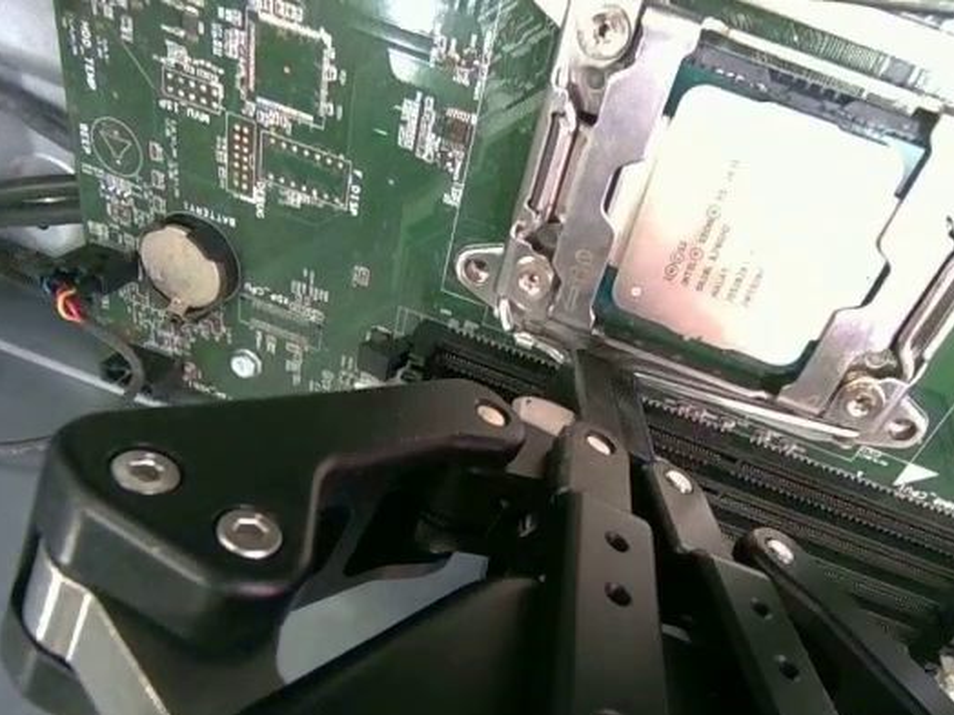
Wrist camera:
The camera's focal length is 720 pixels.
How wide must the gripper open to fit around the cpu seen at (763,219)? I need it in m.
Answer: About 0.044 meters
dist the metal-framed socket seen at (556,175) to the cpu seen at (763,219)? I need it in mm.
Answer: About 38 millimeters
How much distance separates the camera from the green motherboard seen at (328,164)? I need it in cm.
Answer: About 14.8 centimeters
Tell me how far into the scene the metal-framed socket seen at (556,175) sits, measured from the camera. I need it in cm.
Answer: About 13.2 centimeters
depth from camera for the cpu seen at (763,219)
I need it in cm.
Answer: About 12.6 centimeters
